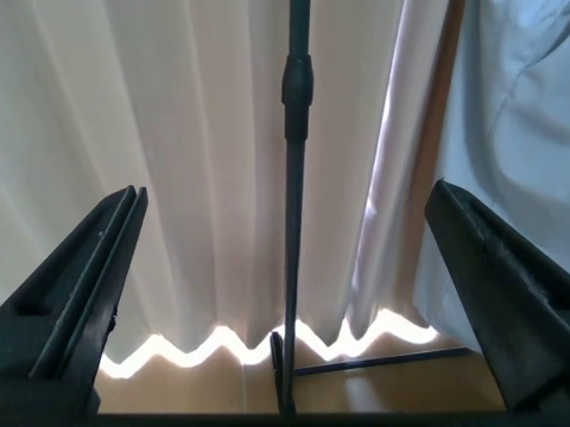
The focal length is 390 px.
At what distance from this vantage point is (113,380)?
0.910 m

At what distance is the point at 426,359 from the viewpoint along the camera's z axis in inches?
39.12

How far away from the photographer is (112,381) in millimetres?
908

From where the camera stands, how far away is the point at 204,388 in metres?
0.898

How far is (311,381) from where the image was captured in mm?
948

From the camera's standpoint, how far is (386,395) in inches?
36.68

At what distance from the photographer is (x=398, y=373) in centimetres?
96.8

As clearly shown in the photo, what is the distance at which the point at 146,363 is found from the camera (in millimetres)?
937

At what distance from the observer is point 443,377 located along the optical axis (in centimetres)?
96.3

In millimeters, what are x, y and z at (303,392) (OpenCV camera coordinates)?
(43, 434, 931)
